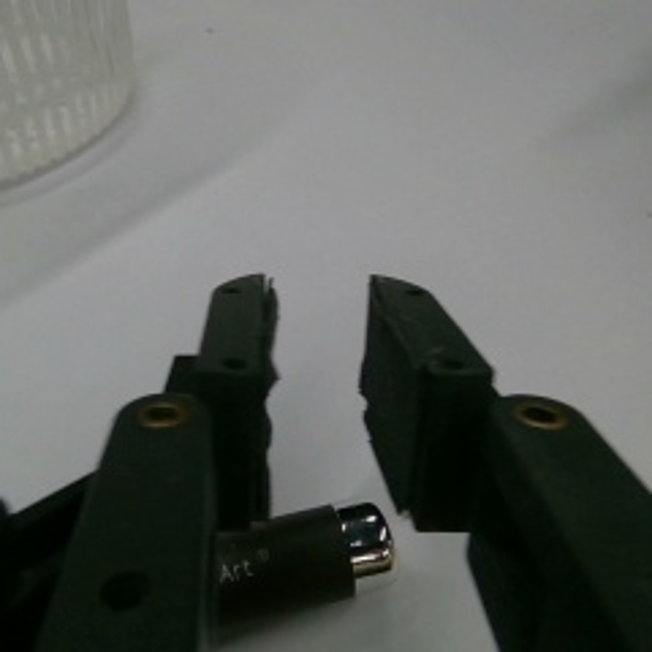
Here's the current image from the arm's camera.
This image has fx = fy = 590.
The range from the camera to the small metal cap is 11.8 centimeters.
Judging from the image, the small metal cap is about 1.4 centimeters long.
